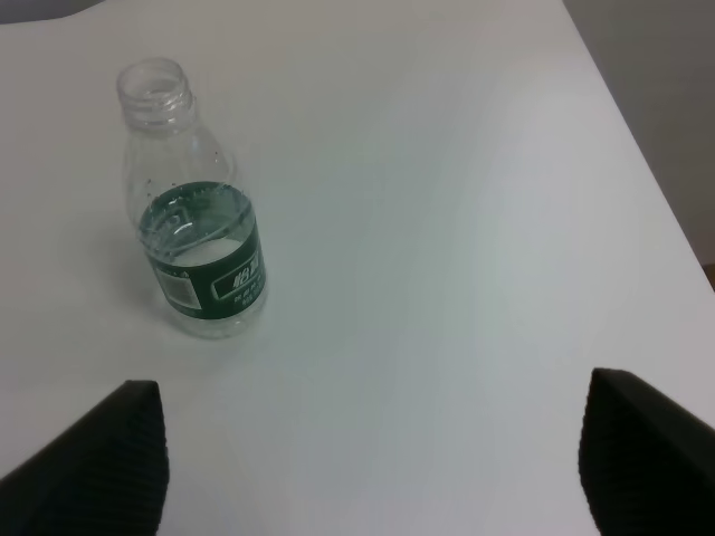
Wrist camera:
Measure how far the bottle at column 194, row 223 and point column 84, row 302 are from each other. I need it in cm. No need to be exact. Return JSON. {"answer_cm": 13}
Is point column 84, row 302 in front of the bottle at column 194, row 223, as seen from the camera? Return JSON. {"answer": false}
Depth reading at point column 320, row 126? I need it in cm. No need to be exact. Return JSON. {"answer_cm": 50}
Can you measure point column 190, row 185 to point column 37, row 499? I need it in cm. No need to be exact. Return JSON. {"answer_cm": 24}
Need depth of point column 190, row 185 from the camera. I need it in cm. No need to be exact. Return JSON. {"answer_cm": 31}
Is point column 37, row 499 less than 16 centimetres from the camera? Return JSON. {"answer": true}
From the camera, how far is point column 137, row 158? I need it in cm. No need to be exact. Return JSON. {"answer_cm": 30}
